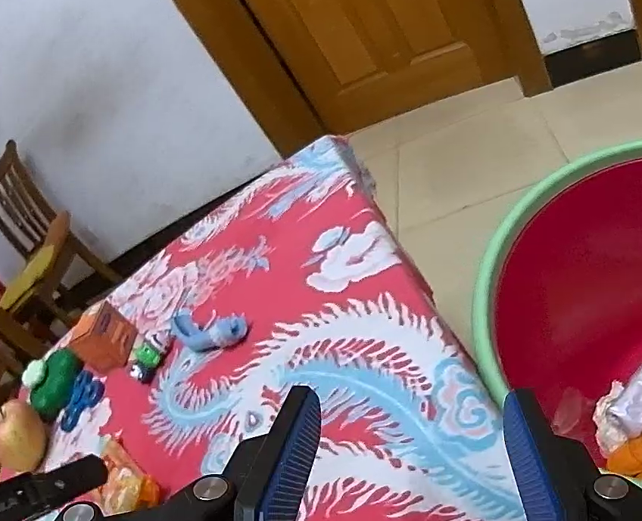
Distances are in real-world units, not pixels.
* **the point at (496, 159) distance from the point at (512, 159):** 56 millimetres.
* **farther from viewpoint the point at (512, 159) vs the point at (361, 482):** The point at (512, 159).
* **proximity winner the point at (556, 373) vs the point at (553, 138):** The point at (556, 373).
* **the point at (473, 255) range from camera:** 1048 millimetres.
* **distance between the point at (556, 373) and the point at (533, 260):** 107 millimetres.
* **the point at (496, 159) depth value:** 1254 millimetres.
